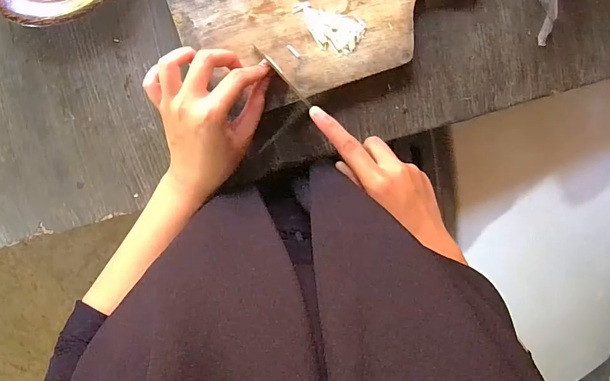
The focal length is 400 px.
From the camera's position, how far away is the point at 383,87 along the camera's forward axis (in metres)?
0.384

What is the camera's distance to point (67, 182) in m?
0.360

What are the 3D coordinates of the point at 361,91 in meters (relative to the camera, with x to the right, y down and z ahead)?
(0.057, -0.098, 0.381)

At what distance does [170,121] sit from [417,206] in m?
0.221

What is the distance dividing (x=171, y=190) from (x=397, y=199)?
0.640 feet

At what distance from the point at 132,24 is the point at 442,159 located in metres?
0.452

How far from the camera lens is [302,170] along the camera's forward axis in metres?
0.377

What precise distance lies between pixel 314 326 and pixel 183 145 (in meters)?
0.198

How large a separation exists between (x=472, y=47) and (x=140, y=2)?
1.151 feet

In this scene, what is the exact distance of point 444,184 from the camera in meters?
0.573

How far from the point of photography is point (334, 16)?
341mm

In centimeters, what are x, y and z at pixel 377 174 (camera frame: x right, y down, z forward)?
(6.1, -1.3, 32.4)

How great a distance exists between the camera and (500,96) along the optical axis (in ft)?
1.339

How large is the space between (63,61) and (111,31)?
0.196 ft

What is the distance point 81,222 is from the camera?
0.375m

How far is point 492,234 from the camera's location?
22.21 inches

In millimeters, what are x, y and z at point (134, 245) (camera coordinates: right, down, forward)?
(-159, 54, 342)

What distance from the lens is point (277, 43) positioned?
1.115 feet
